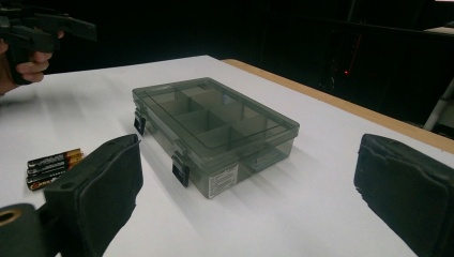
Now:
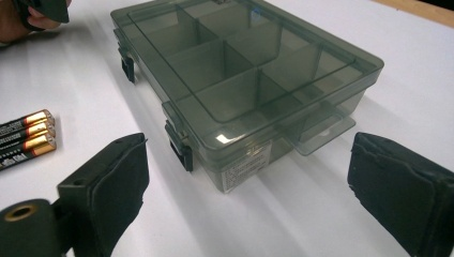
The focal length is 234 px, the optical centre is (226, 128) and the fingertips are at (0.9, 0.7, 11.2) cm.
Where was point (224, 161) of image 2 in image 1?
[211, 169]
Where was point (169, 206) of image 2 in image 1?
[173, 207]
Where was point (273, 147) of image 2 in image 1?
[239, 169]
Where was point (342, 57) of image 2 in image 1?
[277, 121]
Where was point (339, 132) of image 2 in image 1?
[275, 158]
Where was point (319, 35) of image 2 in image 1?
[265, 110]
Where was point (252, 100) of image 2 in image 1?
[227, 139]
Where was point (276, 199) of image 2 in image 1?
[242, 202]
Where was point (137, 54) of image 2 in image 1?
[154, 114]
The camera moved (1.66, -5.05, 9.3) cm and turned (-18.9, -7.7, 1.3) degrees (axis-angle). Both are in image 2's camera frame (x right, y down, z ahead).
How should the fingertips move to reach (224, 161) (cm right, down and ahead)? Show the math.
Same point in image 1: (211, 169)
Lens distortion: small
With the camera's turn undone = (211, 169) rotated by (18.9, 7.7, -1.3) degrees = (243, 91)
Parallax in y = 91 − 161 = -70 px
Pixels from centre = 91 − 128 = -37 px
Depth = (focal length × move down − pixels from centre × move ahead) / parallax = (234 × (-5.05) − (-37) × 9.3) / (-70) = (-1181.7 − (-344.1)) / (-70) = -837.6 / (-70) = 12.0 cm
Right of the camera = (x − centre x) × depth / focal length = (224 − 226) × 12.0 / 234 = -0.1 cm
Down from the camera = (y − centre y) × depth / focal length = (161 − 128) × 12.0 / 234 = 1.7 cm
From the fingertips = (right, down, depth) − fingertips = (-0.1, 1.7, 12.0) − (0.9, 0.7, 11.2) = (-1.0, 1.0, 0.8) cm
Between the fingers? maybe
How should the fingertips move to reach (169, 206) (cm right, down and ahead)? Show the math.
Same point in image 1: (173, 207)
Lens distortion: small
With the camera's turn undone = (173, 207) rotated by (18.9, 7.7, -1.3) degrees = (208, 127)
Parallax in y = 127 − 206 = -79 px
Pixels from centre = 127 − 128 = -1 px
Depth = (focal length × move down − pixels from centre × move ahead) / parallax = (234 × (-5.05) − (-1) × 9.3) / (-79) = (-1181.7 − (-9.3)) / (-79) = -1172.4 / (-79) = 14.8 cm
Right of the camera = (x − centre x) × depth / focal length = (169 − 226) × 14.8 / 234 = -3.6 cm
Down from the camera = (y − centre y) × depth / focal length = (206 − 128) × 14.8 / 234 = 4.9 cm
From the fingertips = (right, down, depth) − fingertips = (-3.6, 4.9, 14.8) − (0.9, 0.7, 11.2) = (-4.5, 4.2, 3.6) cm
Between the fingers? no
